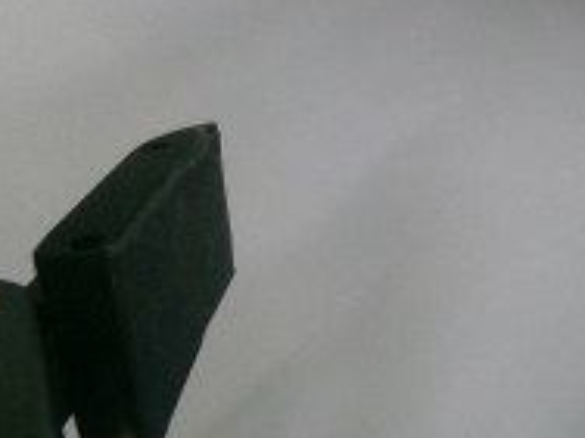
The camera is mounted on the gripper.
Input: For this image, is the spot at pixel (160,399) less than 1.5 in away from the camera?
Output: no
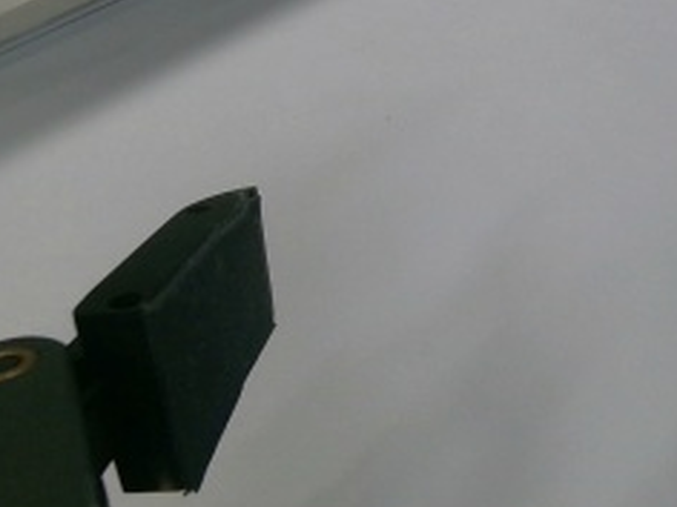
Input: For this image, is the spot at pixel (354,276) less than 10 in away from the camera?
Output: yes
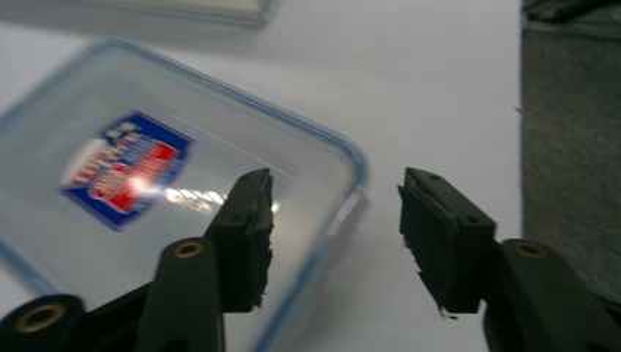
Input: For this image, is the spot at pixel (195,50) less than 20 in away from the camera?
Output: yes
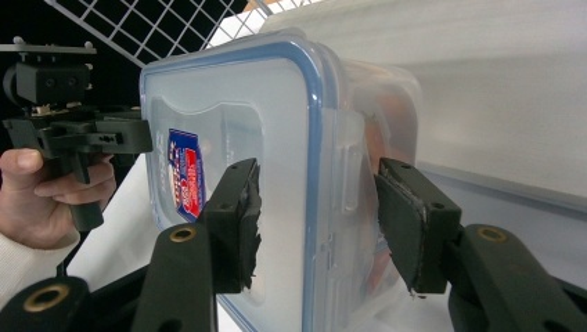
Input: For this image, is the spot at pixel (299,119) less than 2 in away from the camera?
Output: no
